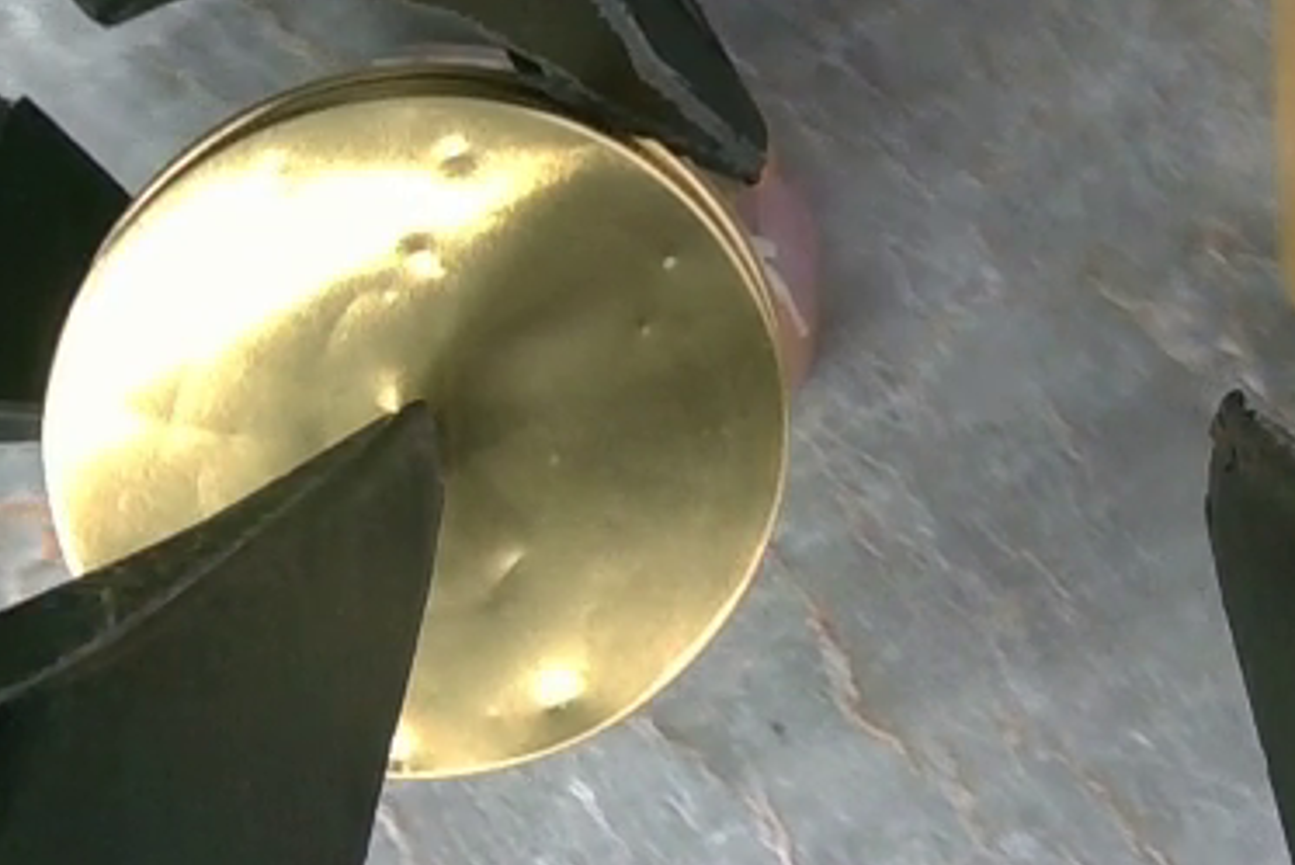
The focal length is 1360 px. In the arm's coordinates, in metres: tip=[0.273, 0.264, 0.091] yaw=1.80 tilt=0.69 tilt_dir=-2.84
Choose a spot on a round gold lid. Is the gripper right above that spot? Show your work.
Round gold lid: pixel (380, 244)
Spot straight below the gripper: (856, 298)
Gap right in the image ≈ -0.048 m
Gap up in the image ≈ 0.023 m
Image right, in the arm's axes = (cos(yaw), sin(yaw)) = (cos(1.80), sin(1.80)) = (-0.227, 0.974)
Image up, in the arm's axes = (-sin(yaw), cos(yaw)) = (-0.974, -0.227)
Move = gap right × image right + gap up × image up = -0.048 × (-0.227, 0.974) + 0.023 × (-0.974, -0.227) = (-0.012, -0.052) m
New position = tip + move = (0.273, 0.264) + (-0.012, -0.052) = (0.261, 0.212) m
Distance to move = √((-0.012)² + (-0.052)²) = 0.053 m
Lined up (within 0.02 m)? 0.053 ≥ 0.02, so no
